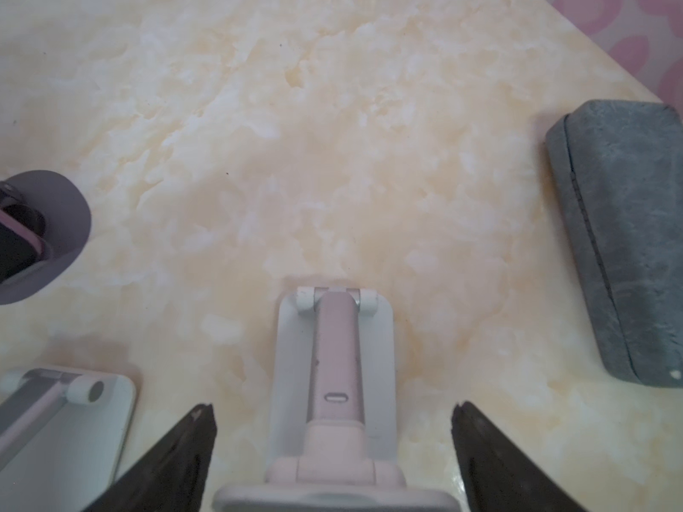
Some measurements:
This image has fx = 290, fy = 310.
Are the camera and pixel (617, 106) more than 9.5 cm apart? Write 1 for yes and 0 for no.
1
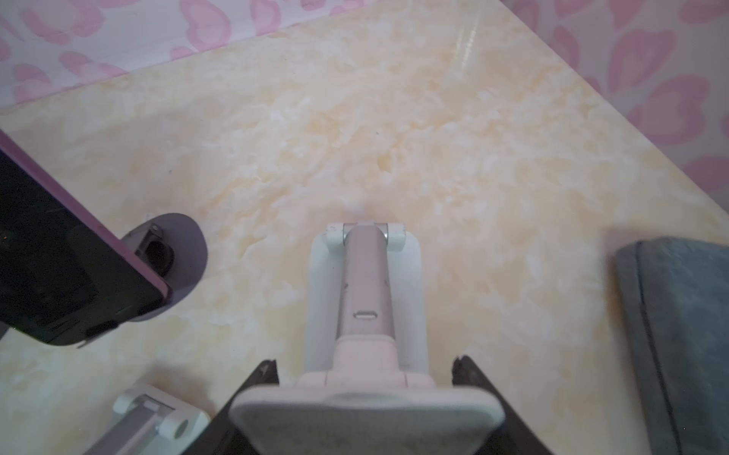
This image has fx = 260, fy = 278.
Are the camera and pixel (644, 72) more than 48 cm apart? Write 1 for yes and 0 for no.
0
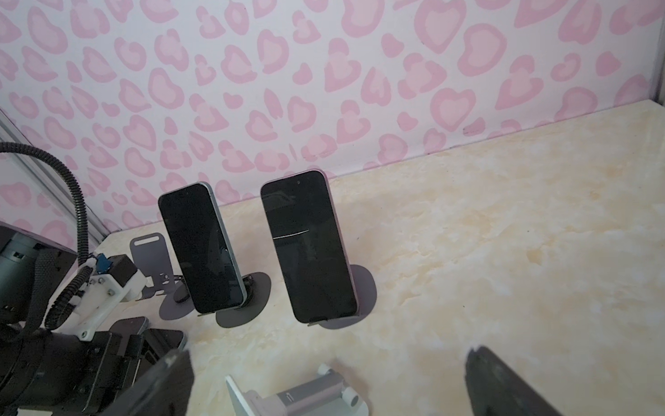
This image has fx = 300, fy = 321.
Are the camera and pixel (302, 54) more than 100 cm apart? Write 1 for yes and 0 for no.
0
